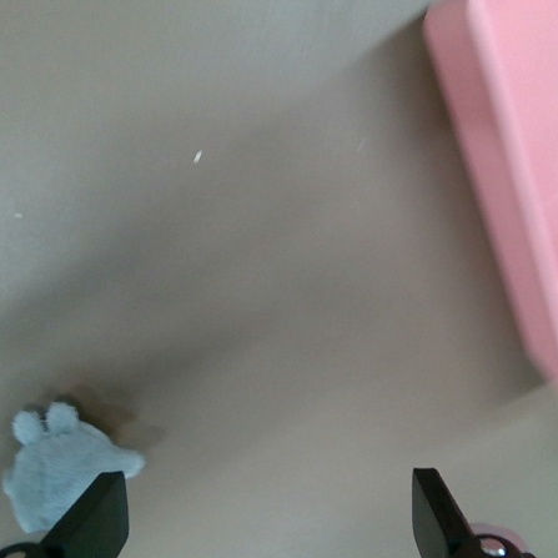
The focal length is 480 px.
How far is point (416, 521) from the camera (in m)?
0.145
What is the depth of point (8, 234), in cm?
33.7
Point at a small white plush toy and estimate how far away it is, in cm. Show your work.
Pixel: (65, 452)
Edge pixels: (4, 489), (98, 431)
Apparent span = √((98 - 4)² + (489 - 431)²) = 110 px
True span ≈ 10.0 cm
Depth = focal length · true span / apparent span = 480 · 10.0 / 110 = 43.6 cm
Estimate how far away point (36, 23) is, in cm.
28.4
